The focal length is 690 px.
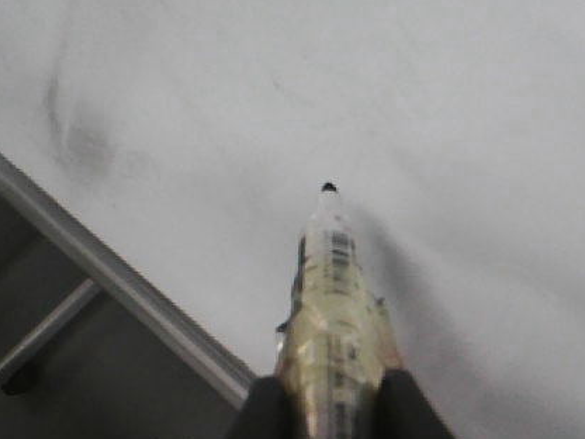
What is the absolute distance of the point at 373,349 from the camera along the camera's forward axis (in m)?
0.126

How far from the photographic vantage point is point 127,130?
0.293 meters

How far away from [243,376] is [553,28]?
17.9cm

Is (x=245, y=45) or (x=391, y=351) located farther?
(x=245, y=45)

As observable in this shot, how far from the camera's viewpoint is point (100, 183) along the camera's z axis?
31.5 cm

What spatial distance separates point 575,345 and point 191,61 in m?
0.165

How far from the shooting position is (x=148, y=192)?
0.294 m

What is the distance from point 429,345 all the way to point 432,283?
2.2cm

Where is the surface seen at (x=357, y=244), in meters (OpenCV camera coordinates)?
(0.022, 0.008, 0.230)

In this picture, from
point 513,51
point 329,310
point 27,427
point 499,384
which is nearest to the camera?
point 329,310

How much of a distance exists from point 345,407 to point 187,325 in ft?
0.653

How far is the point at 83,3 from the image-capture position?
289mm

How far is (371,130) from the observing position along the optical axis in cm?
21.5

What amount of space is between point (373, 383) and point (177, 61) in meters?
0.181

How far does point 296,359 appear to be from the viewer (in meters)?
0.120

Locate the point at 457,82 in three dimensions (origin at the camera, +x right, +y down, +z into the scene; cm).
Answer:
(4.6, -3.9, 19.3)

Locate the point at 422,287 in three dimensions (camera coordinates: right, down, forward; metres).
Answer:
(0.042, 0.022, 0.217)

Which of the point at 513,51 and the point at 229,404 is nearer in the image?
the point at 513,51

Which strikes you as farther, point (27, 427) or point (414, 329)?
point (27, 427)

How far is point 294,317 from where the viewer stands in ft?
0.436

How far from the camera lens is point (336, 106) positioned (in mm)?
222

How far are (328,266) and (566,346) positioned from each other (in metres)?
0.089

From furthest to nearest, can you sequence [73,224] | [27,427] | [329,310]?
[27,427] > [73,224] > [329,310]
